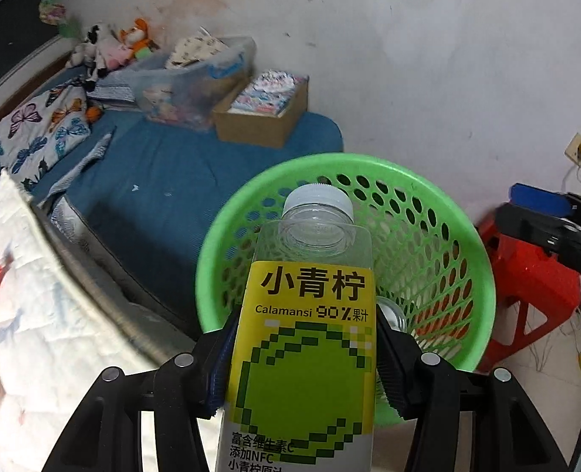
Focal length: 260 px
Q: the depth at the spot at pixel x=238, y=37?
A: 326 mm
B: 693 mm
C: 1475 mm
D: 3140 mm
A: B
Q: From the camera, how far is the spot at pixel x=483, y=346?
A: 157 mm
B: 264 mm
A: A
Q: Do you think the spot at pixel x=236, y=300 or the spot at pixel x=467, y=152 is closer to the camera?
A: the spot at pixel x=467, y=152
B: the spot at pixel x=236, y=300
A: B
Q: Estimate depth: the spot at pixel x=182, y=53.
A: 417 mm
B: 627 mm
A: B
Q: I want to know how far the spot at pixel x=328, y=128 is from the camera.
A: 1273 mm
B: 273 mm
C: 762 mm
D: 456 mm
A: C
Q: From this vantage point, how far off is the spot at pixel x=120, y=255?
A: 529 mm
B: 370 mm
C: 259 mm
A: A
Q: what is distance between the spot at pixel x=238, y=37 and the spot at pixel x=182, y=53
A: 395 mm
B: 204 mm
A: B
